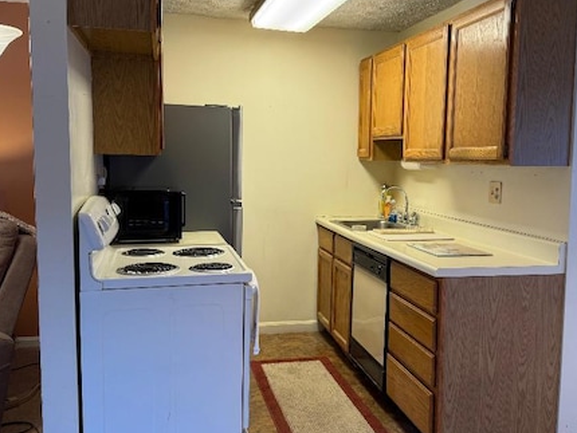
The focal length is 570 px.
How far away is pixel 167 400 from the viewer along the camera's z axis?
2244 mm

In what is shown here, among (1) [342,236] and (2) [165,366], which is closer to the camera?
(2) [165,366]

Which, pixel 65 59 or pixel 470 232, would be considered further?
pixel 470 232

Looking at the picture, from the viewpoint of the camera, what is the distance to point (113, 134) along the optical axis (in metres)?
2.88

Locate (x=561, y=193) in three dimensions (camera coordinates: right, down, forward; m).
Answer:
(1.25, -0.10, 2.52)

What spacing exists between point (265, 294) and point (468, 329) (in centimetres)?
215

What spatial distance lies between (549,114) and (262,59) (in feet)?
7.57

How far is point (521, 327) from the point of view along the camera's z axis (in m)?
2.49

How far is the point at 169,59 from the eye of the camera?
4012 mm

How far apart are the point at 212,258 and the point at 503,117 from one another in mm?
1443

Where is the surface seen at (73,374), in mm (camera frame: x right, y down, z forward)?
(-789, 583, 2167)

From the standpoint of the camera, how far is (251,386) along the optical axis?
3420 mm

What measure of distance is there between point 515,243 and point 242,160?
187 cm

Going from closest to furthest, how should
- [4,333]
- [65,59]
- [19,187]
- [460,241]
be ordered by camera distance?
[65,59] → [4,333] → [460,241] → [19,187]

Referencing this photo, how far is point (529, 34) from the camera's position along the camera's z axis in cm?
235

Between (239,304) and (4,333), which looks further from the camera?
(4,333)

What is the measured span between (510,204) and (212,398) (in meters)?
1.76

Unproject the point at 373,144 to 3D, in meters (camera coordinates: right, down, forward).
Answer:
(0.61, -0.52, 4.06)

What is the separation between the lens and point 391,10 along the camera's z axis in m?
3.67

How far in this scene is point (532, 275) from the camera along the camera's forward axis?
2.48 meters

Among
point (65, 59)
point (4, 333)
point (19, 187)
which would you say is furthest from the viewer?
point (19, 187)

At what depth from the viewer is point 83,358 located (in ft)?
7.15

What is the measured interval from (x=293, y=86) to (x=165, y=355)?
2.57m
